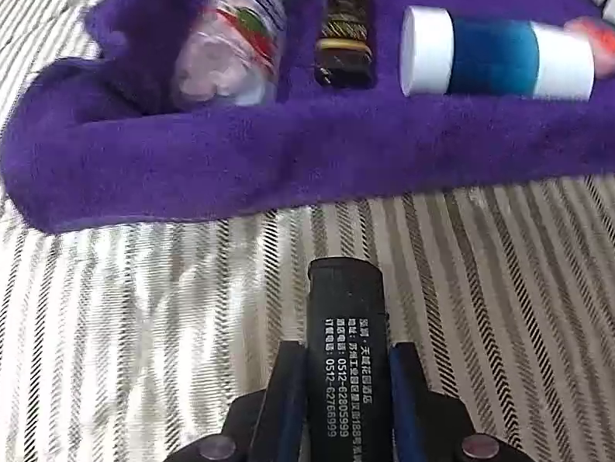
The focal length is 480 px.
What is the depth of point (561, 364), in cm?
13.4
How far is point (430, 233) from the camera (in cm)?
15.8
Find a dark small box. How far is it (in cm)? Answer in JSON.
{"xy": [346, 38], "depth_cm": 19.0}
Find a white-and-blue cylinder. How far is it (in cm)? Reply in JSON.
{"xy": [497, 57], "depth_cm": 16.0}
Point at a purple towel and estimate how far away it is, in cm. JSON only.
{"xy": [431, 154], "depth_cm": 14.8}
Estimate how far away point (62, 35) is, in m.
0.215
